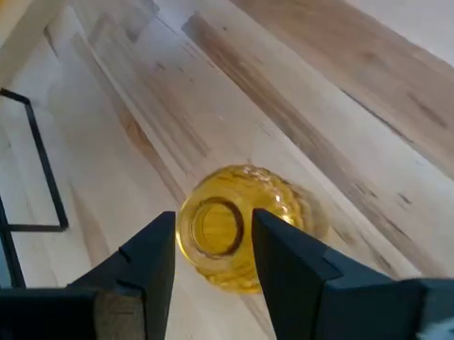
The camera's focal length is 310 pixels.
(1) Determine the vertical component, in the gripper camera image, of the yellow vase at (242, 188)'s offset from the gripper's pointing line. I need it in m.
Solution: up 0.003
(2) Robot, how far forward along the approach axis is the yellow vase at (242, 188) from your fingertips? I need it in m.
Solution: 0.024
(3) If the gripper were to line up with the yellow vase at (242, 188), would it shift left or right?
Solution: right
